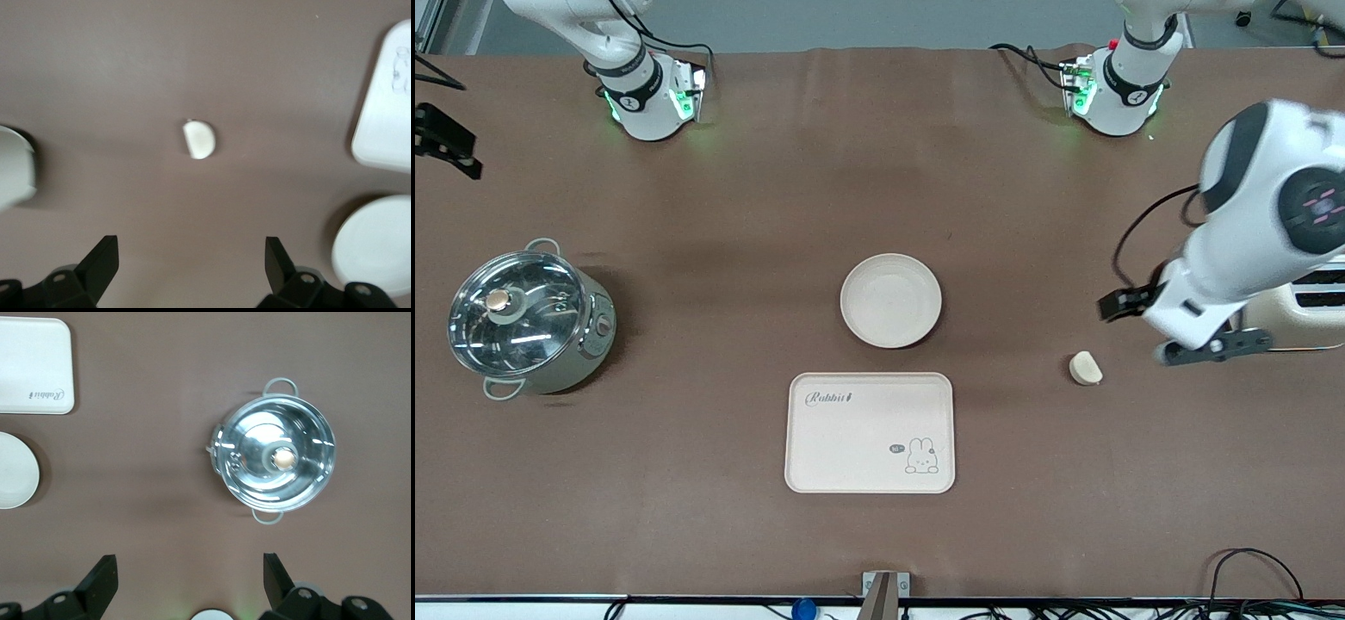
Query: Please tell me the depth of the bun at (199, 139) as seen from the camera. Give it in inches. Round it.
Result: About 16 inches from the camera.
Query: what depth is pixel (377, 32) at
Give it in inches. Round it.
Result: 15 inches or so.
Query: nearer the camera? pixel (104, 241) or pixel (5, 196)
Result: Pixel (104, 241) is the nearer one.
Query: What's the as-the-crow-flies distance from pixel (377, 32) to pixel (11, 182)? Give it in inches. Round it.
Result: Around 25 inches.
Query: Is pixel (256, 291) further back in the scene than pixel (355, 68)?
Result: yes
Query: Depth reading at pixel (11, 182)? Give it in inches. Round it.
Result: It's roughly 16 inches from the lens.
